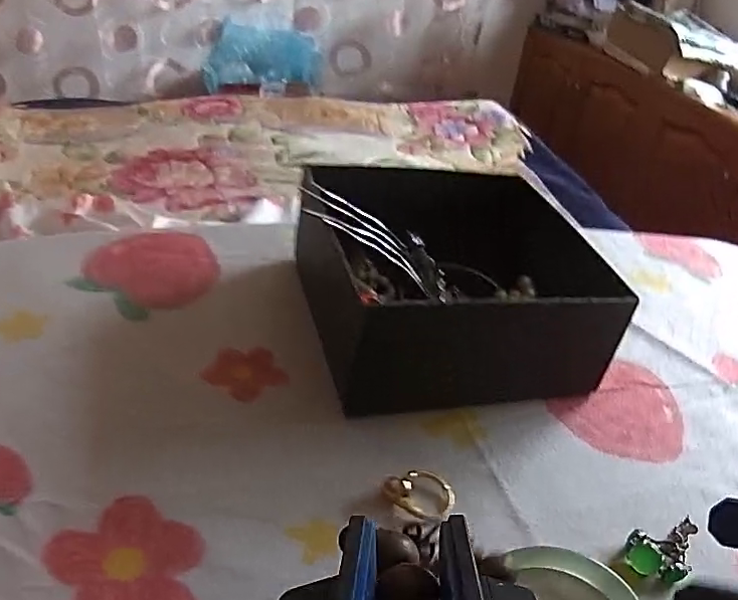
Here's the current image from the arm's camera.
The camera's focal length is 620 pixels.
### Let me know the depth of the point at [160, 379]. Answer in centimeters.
The depth of the point at [160, 379] is 25.3cm.

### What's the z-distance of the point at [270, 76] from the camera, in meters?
From the lens, the point at [270, 76] is about 1.866m away.

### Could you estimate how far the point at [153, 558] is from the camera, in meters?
The point at [153, 558] is at a depth of 0.182m.

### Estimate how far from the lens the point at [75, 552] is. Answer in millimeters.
Measured from the camera, the point at [75, 552] is 178mm away.

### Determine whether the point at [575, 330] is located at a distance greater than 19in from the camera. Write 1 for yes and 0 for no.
0

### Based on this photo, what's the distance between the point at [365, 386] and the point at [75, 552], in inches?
The distance from the point at [365, 386] to the point at [75, 552] is 4.9in.

